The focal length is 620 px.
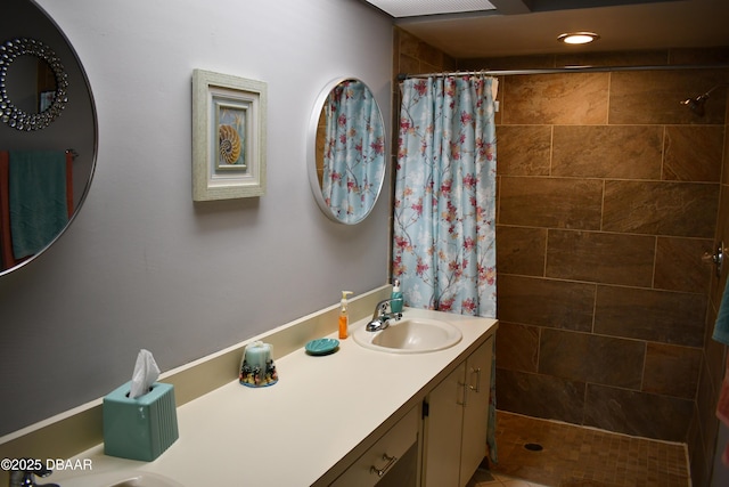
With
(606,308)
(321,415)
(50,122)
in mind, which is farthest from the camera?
(606,308)

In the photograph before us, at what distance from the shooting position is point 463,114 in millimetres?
2793

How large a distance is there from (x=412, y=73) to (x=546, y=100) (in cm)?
87

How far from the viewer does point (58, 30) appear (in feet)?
4.40

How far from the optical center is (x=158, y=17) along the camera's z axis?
1.63m

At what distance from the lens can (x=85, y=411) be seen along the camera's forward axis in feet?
4.94

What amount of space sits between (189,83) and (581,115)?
93.7 inches

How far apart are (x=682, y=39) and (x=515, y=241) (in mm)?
1334

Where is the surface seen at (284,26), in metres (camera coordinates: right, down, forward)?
(-0.27, -0.74, 2.12)

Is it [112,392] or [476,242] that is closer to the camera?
[112,392]

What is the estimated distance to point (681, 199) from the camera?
10.7 feet

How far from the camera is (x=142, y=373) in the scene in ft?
4.94

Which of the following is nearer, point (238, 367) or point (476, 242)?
point (238, 367)

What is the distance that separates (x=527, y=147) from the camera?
11.7 ft

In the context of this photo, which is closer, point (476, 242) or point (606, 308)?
point (476, 242)

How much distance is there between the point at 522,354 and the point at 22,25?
10.3 ft

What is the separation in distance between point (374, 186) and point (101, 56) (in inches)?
57.7

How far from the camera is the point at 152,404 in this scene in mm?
1475

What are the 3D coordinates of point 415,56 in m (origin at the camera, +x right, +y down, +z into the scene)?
(0.25, -0.93, 3.11)

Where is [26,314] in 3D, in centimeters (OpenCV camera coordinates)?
(-74, 16, 137)

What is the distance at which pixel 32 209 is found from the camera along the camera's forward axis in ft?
4.39

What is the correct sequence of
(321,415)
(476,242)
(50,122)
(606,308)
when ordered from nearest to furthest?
(50,122) < (321,415) < (476,242) < (606,308)

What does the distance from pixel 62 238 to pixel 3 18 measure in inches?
18.9
